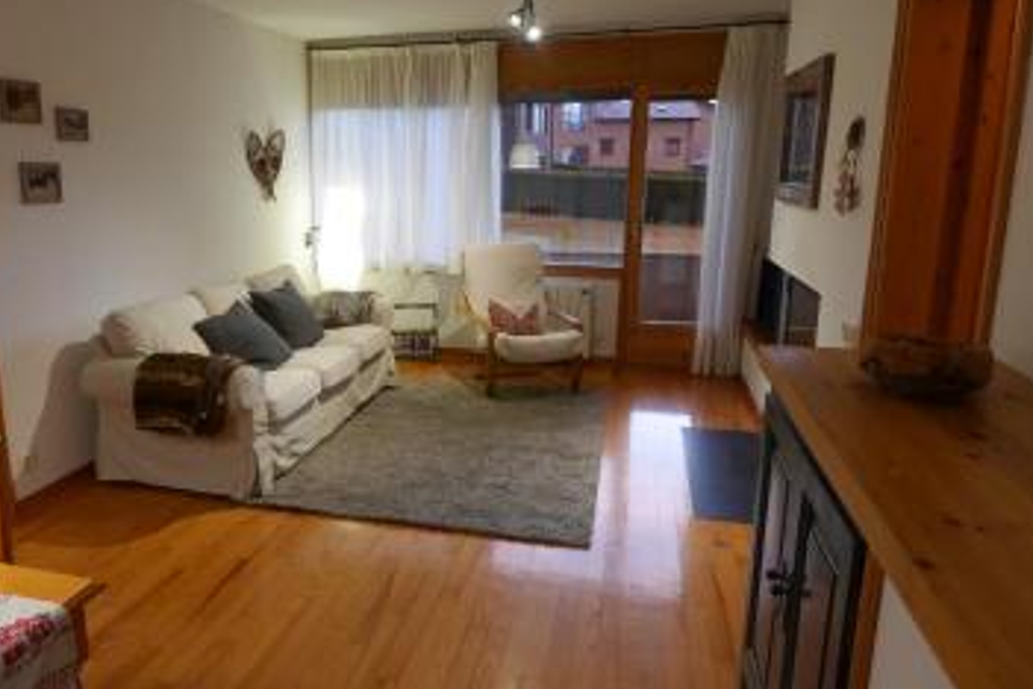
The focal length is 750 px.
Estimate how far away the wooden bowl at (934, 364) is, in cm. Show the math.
Opposite edges: (859, 360), (991, 376)
Real size ~ 21.2 cm
Size in the image = sqrt((991 - 859)**2 + (376 - 360)**2) = 133 px
Depth = focal length * real size / size in the image = 750 * 21.2 / 133 = 119.5 cm
